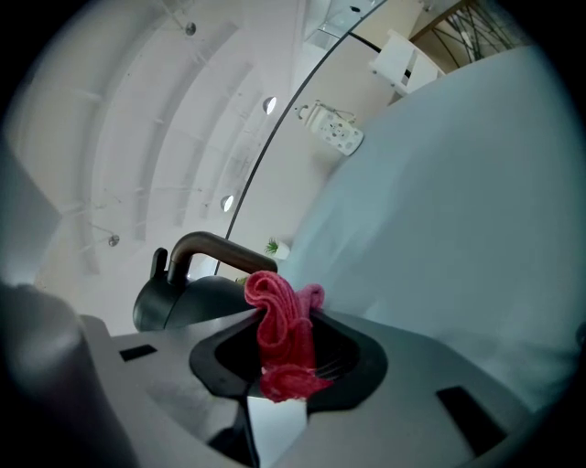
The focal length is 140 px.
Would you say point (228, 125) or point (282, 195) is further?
point (228, 125)

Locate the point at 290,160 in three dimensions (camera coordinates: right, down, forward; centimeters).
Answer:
(-0.7, -26.4, 43.2)

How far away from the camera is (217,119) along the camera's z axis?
296.4 cm

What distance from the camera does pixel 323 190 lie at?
42.9cm

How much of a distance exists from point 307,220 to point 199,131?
14.489 feet

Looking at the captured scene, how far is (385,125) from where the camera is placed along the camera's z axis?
217 mm

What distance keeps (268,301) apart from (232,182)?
6725mm

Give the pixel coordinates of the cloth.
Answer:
(283, 338)

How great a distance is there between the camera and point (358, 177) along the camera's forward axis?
24.6 cm

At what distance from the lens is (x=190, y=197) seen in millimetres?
3803

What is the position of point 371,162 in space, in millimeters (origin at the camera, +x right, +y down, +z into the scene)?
(149, -145, 223)

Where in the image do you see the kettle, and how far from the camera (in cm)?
(188, 293), 11.8 cm

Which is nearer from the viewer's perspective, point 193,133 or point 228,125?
point 193,133

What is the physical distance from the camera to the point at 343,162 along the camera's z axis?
0.37 m

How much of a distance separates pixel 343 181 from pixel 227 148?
549.4cm

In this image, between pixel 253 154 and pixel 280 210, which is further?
pixel 253 154

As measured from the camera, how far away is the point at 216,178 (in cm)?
457.7

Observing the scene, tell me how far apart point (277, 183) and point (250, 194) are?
0.11m

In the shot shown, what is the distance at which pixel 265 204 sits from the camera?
0.48 meters
